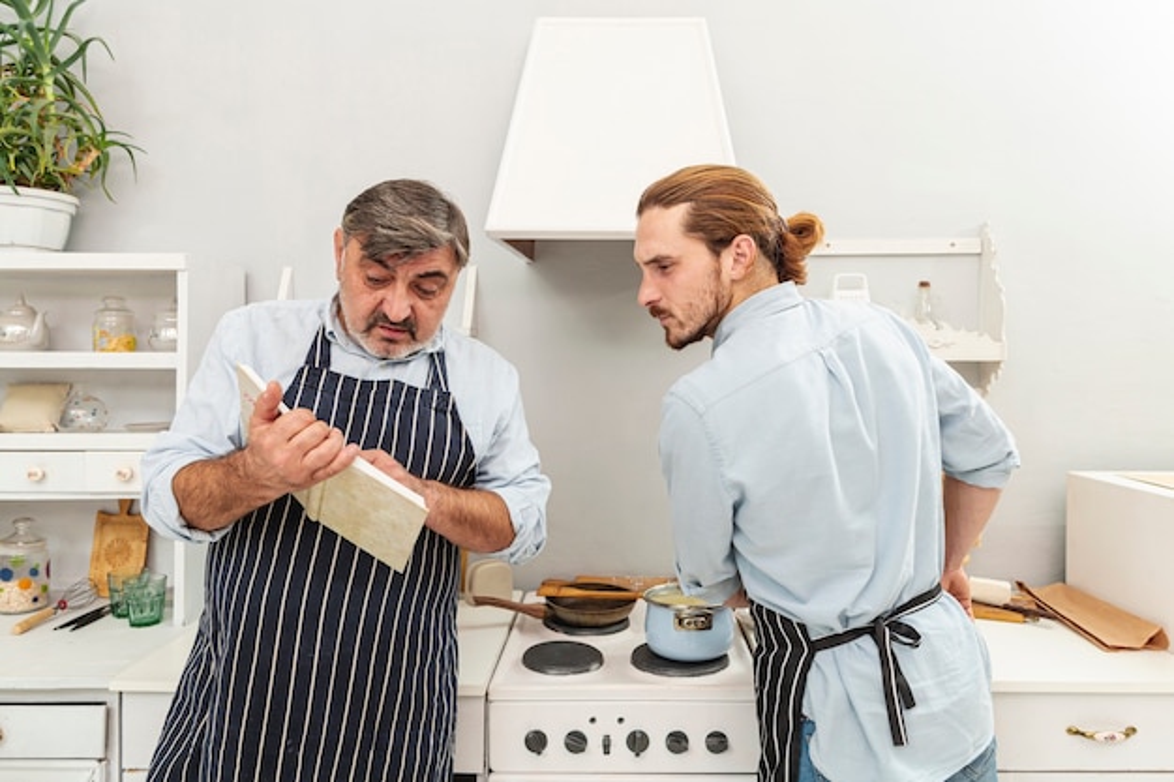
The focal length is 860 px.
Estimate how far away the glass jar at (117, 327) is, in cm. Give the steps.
Opposite edges: (114, 296), (114, 352)
Physical span ≈ 13.9 cm
Span in pixels = 352 - 296 = 56 px
Depth = focal length × physical span / span in pixels = 860 × 13.9 / 56 = 213.5 cm
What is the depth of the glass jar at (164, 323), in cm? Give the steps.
Opposite edges: (172, 300), (171, 351)
Physical span ≈ 12.5 cm
Span in pixels = √((172 - 171)² + (351 - 300)²) = 51 px
Depth = focal length × physical span / span in pixels = 860 × 12.5 / 51 = 210.8 cm
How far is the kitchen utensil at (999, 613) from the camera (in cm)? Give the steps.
Opposite edges: (972, 610), (1026, 621)
Physical span ≈ 12.8 cm
Span in pixels = √((1026 - 972)² + (621 - 610)²) = 55 px
Depth = focal length × physical span / span in pixels = 860 × 12.8 / 55 = 200.1 cm
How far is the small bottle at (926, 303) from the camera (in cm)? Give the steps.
Opposite edges: (919, 280), (927, 326)
Physical span ≈ 11.8 cm
Span in pixels = √((927 - 919)² + (326 - 280)²) = 47 px
Depth = focal length × physical span / span in pixels = 860 × 11.8 / 47 = 215.9 cm
